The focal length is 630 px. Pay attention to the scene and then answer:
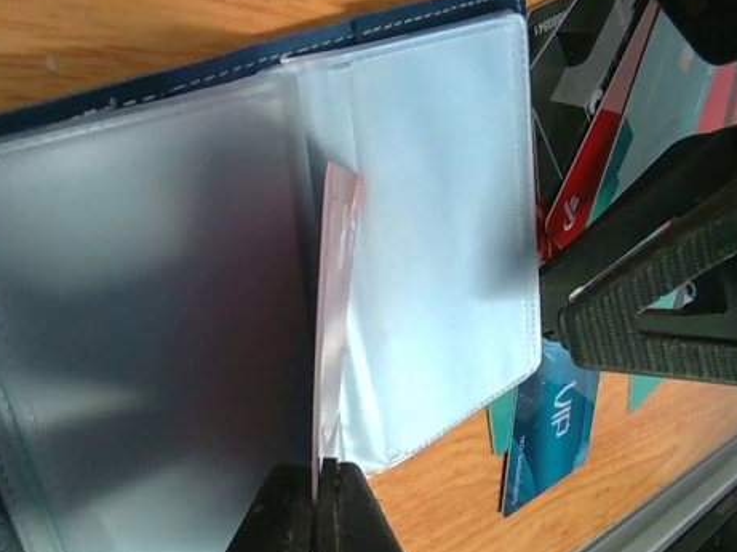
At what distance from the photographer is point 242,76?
10.8 cm

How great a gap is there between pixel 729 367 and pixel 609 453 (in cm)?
14.4

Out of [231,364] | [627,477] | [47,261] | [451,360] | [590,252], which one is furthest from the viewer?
[627,477]

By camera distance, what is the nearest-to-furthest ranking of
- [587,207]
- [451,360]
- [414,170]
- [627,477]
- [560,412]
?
[414,170], [451,360], [587,207], [560,412], [627,477]

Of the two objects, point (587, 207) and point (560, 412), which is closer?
point (587, 207)

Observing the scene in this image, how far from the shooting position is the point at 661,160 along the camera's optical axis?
0.192m

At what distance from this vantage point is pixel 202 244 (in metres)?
0.103

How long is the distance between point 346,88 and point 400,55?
0.61 inches

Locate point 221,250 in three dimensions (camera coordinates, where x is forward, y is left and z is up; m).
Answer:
(0.106, 0.025, 0.004)

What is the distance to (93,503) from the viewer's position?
9.6cm

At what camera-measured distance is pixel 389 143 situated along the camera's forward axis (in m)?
0.125

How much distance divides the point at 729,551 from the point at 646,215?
0.329 m

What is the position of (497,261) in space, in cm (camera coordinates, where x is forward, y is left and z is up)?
(15.8, -3.2, 0.4)

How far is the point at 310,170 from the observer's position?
0.115 metres

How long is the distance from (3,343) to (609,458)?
0.261m

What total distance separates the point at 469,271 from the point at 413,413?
0.036 m

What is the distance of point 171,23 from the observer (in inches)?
3.88

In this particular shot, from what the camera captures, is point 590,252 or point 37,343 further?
point 590,252

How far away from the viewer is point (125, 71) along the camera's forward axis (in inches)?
3.73

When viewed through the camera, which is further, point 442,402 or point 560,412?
point 560,412

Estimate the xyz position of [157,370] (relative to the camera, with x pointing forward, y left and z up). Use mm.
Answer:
(100, 35, -15)

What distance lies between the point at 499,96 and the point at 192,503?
108 millimetres

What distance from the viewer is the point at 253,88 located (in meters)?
0.107
